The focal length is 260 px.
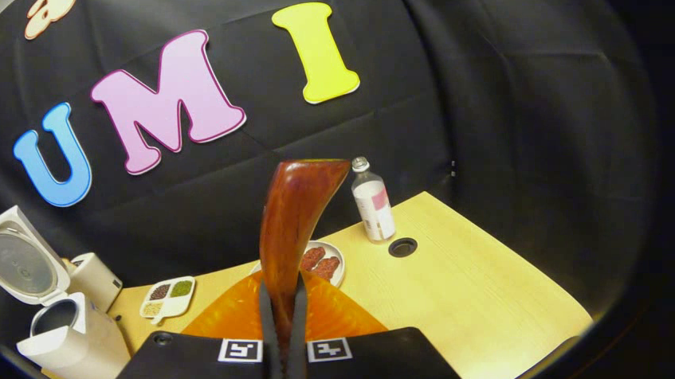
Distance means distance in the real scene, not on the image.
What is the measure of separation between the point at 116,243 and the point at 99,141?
1.163 feet

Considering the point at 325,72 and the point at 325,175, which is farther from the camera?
the point at 325,72

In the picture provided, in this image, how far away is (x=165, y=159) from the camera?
516 millimetres

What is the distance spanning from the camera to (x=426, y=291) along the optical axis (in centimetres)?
35.9

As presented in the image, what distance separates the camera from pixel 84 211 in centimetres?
45.8

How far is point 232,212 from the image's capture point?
62.6cm

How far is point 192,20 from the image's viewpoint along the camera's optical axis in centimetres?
41.0

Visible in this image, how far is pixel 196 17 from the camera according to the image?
16.15 inches

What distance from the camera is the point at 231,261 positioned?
0.68 meters

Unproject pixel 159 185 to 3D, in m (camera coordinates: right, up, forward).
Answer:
(-0.445, 0.000, 0.531)

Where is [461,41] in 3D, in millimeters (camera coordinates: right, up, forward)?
(398, 458, 558)

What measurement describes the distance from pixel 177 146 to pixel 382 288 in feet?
1.86

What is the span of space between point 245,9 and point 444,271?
774mm

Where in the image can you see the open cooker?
(68, 335)

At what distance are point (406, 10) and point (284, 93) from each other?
0.53 metres

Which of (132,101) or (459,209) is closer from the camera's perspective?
(132,101)

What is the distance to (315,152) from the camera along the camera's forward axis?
0.65 m

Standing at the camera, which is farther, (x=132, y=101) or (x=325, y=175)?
(x=132, y=101)
